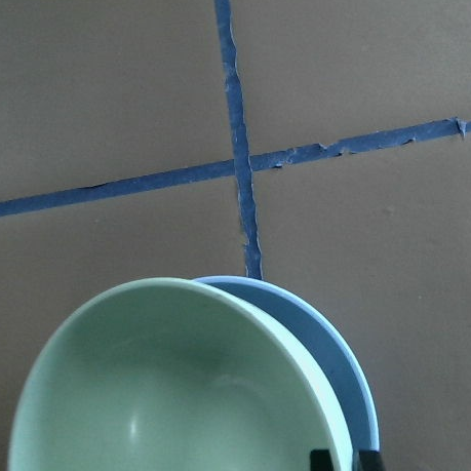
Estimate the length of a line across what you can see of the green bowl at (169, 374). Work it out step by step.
Actual span ~ 11.6 cm
Opposite edges: (30, 374), (323, 374)
Span in pixels = 323 - 30 = 293 px
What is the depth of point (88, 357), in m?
0.197
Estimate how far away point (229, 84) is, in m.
0.296
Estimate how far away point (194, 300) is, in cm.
19.5
